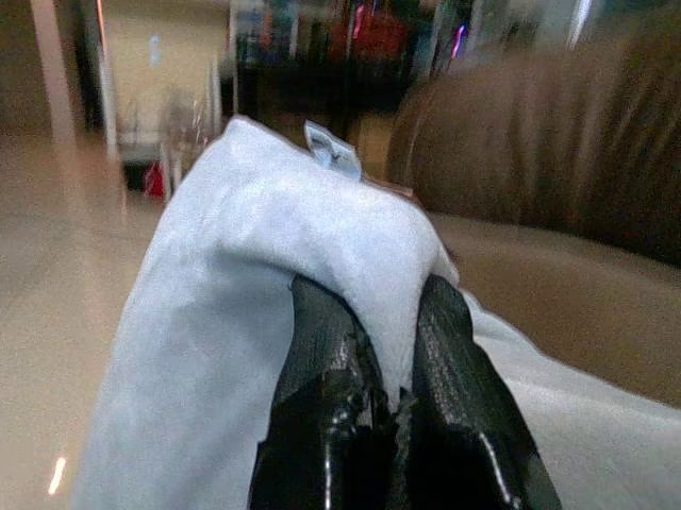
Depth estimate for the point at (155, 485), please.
~10.4 centimeters.
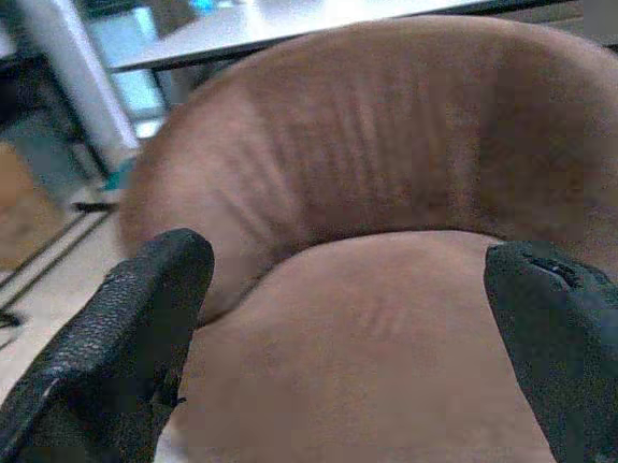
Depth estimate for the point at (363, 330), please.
~63.9 centimeters.
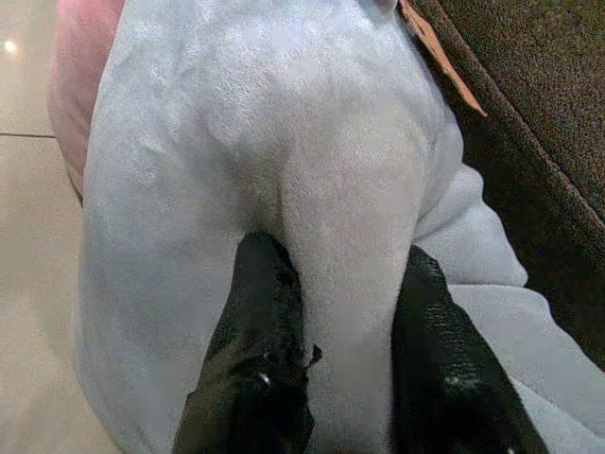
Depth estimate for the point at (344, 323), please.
~6.4 centimeters.
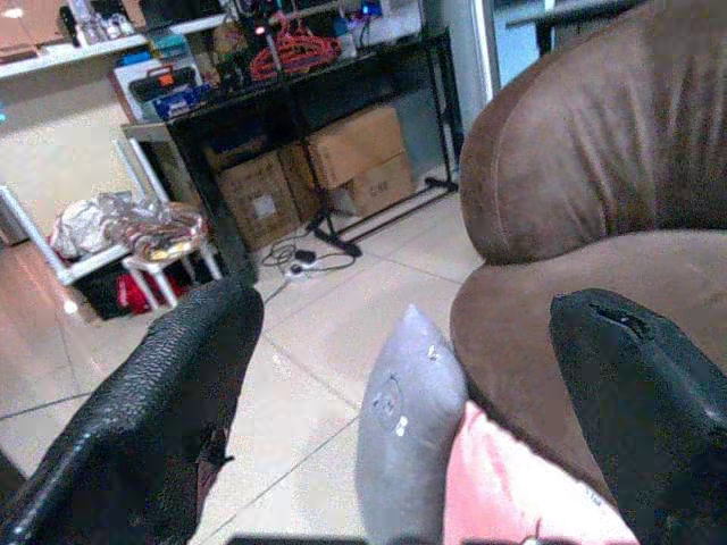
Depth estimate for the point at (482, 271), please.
~81.7 centimeters.
